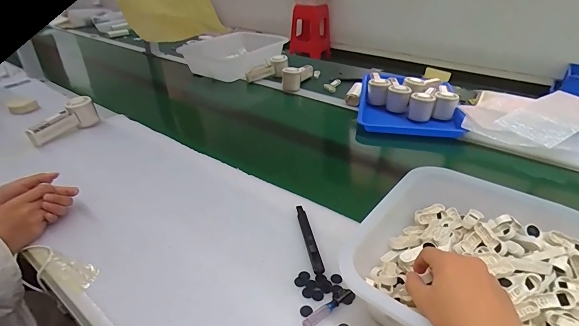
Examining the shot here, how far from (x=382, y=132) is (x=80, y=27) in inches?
69.31

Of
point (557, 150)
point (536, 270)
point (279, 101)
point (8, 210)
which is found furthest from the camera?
point (279, 101)

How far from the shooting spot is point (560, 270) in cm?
38.1

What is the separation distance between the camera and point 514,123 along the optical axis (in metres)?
0.734

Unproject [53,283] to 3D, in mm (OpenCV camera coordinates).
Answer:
(-310, 158, 443)

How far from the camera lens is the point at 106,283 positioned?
1.729ft

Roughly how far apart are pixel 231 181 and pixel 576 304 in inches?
20.73

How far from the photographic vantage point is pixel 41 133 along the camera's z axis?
71.0cm

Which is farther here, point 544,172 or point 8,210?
point 544,172

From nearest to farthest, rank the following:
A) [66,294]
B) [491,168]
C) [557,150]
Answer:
[66,294] → [557,150] → [491,168]

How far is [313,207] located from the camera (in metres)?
0.561

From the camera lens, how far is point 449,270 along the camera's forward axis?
0.302 m

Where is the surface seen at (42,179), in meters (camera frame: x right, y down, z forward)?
(-0.383, 0.026, 0.524)

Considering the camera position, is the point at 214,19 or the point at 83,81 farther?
the point at 83,81

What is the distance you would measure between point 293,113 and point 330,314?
0.764m

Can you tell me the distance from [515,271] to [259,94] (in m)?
0.880

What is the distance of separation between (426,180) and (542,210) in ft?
0.511

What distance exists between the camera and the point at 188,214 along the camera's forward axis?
0.630 meters

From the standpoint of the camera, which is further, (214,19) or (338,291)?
(214,19)

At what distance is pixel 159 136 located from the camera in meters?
0.786

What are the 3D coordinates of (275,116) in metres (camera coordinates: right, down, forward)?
(-0.044, -0.152, 1.102)

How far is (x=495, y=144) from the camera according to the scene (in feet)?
2.369
